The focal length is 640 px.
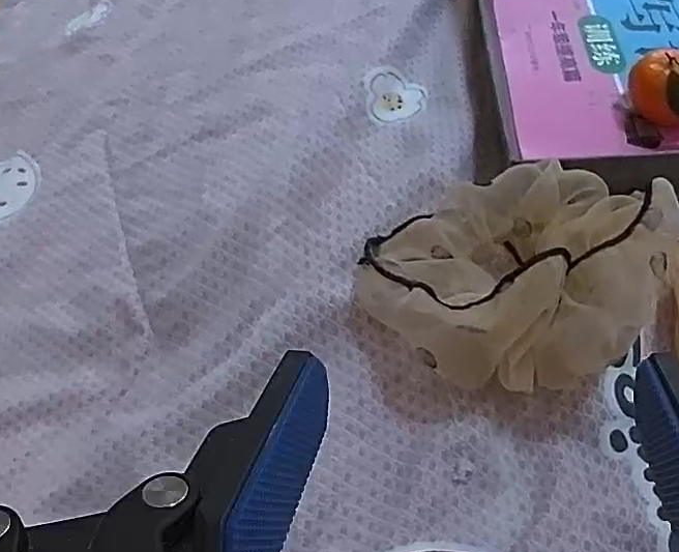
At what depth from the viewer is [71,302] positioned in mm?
270

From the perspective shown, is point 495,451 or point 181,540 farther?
point 495,451

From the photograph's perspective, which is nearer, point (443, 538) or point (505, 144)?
point (443, 538)

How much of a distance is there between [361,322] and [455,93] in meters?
0.13

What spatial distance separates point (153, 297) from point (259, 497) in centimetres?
18.7

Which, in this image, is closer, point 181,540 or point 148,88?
point 181,540

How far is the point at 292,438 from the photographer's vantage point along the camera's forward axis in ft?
0.35

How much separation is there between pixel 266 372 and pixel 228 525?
151 mm

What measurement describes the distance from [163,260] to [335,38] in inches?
6.12

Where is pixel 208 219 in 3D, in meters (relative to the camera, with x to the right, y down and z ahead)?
(-0.058, -0.024, 0.278)

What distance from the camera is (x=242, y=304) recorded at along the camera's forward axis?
0.25 meters

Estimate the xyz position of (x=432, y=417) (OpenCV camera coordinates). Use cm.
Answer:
(3.0, 4.8, 21.2)

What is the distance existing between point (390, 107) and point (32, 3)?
329mm

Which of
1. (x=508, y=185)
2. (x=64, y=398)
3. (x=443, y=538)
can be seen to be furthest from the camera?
(x=64, y=398)

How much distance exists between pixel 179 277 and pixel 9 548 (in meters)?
0.20

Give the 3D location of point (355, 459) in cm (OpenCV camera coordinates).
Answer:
(0.4, 6.1, 20.9)

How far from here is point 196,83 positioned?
0.33m

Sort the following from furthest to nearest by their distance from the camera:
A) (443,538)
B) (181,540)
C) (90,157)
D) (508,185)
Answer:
(90,157) > (508,185) > (443,538) > (181,540)

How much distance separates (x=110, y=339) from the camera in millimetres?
258

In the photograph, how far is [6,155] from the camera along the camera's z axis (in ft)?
1.08

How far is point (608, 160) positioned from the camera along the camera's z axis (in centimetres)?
22.7

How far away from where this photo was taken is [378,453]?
0.21 m

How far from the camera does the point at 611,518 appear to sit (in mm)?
182
